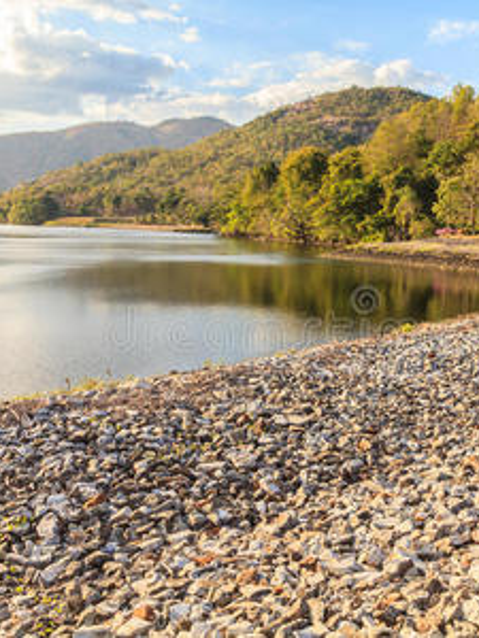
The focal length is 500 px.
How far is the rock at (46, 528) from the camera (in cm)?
585.2
